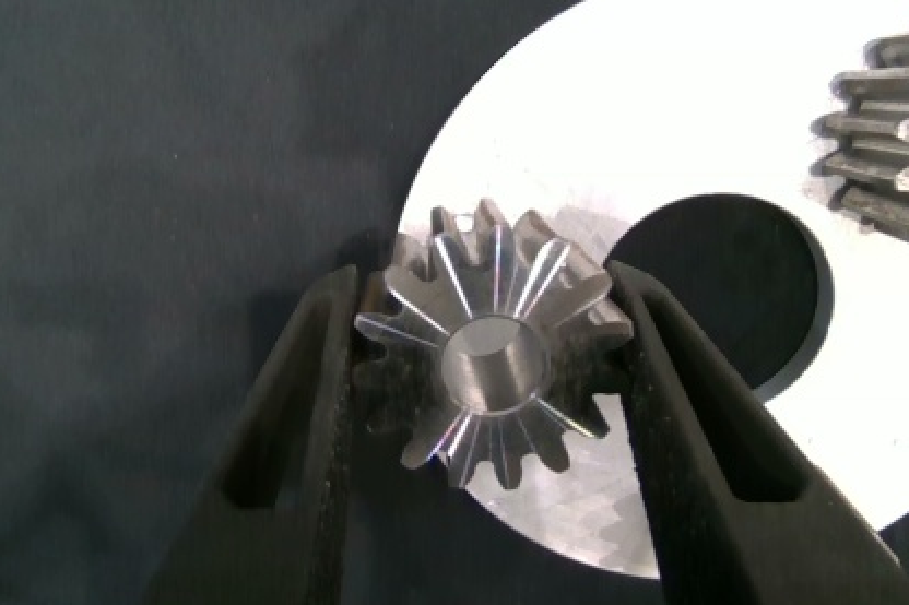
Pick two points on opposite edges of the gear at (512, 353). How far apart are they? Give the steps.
Actual size ≈ 3.8 cm
Opposite edges: (360, 315), (607, 378)
Size in pixels = sqrt((607 - 360)^2 + (378 - 315)^2) = 255 px
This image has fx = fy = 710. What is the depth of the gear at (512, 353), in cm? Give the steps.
Depth = focal length * actual size / size in pixels = 710 * 3.8 / 255 = 10.6 cm
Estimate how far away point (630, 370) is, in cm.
10.4
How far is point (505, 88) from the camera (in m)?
0.137
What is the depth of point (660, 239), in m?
0.148
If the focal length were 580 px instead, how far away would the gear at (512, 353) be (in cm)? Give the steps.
Depth = focal length * actual size / size in pixels = 580 * 3.8 / 255 = 8.6 cm
